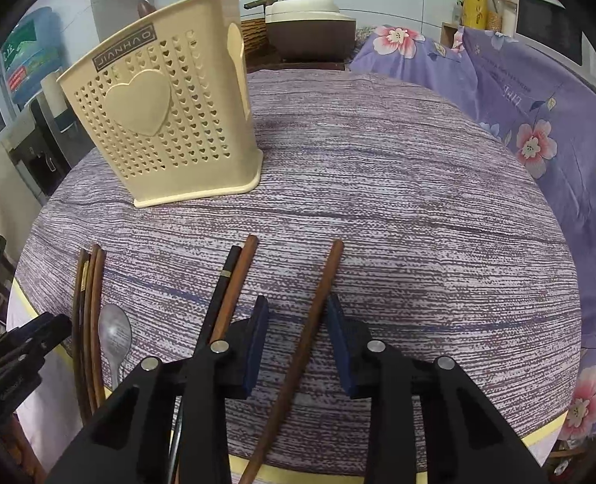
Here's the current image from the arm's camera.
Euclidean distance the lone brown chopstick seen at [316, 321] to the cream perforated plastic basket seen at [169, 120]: 0.16 meters
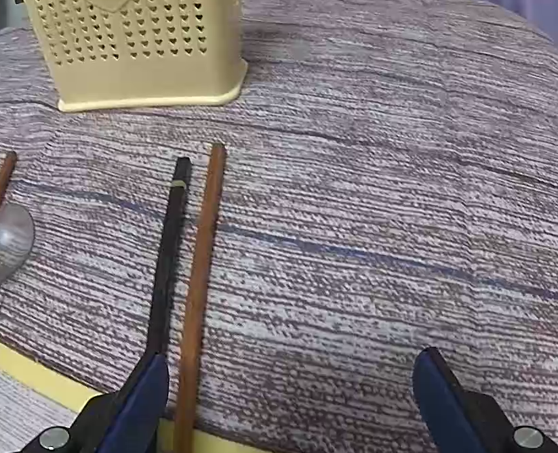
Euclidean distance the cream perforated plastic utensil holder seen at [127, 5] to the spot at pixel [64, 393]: 0.20 meters
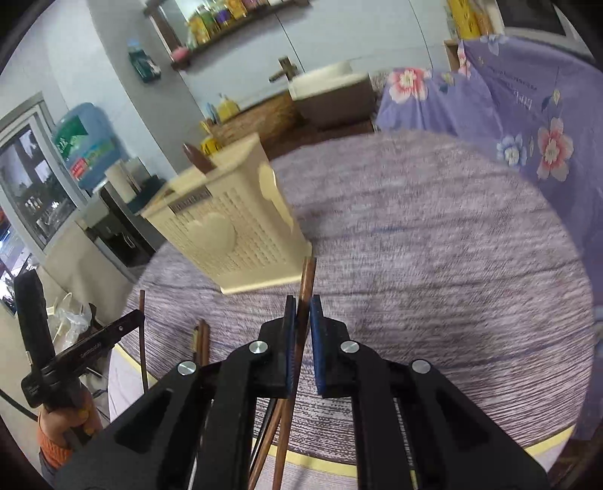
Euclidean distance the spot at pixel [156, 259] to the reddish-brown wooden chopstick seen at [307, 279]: 0.50 meters
